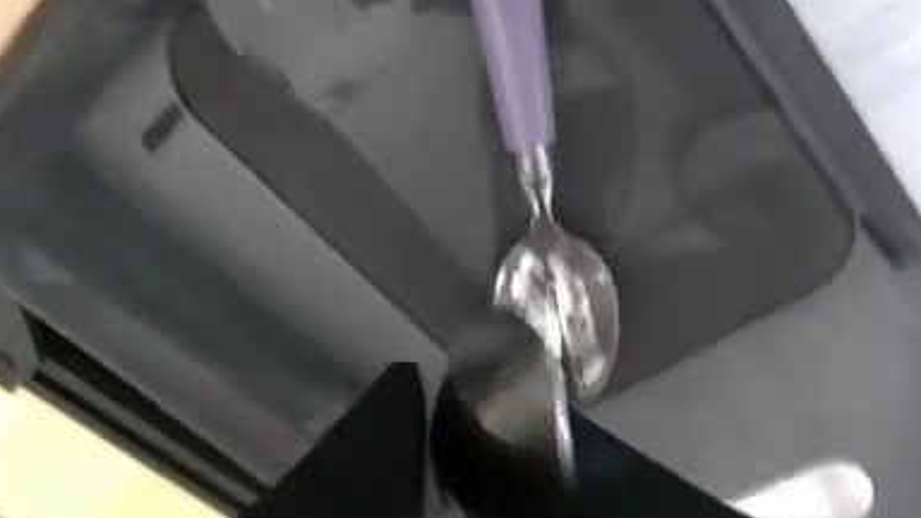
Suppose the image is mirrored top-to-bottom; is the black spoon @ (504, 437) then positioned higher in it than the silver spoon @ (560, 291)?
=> yes
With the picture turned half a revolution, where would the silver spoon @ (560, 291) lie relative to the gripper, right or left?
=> left
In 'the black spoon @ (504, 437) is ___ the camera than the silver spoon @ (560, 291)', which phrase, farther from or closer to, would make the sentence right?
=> closer to
